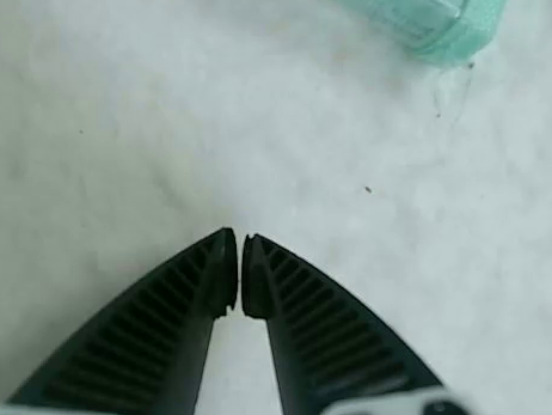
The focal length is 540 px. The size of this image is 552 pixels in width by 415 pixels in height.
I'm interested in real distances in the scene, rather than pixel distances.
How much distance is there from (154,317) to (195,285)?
0.015m

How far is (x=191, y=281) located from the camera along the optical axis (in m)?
0.121

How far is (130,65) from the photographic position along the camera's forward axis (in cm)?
16.5

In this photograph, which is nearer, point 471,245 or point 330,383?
point 330,383

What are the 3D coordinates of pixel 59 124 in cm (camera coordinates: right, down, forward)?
(-6.4, -2.5, 16.0)

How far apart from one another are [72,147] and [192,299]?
0.240 feet

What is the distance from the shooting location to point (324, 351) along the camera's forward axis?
0.098 meters

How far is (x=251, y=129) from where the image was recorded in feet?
0.564

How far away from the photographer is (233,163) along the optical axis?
0.170 meters

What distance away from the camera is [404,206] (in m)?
0.182

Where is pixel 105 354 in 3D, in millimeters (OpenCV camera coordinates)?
(-31, 26, 98)

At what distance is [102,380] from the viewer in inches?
3.66

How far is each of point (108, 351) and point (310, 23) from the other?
12.4 cm

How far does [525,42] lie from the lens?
19.3cm

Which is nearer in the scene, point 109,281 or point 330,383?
point 330,383

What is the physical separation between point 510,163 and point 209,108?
0.108 meters

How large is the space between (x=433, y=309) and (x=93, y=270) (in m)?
0.110

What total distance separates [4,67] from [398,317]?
0.145m

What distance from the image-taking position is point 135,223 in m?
0.163

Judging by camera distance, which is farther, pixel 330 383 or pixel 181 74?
pixel 181 74

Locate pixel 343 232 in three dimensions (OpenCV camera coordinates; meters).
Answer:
(0.022, 0.008, 0.177)
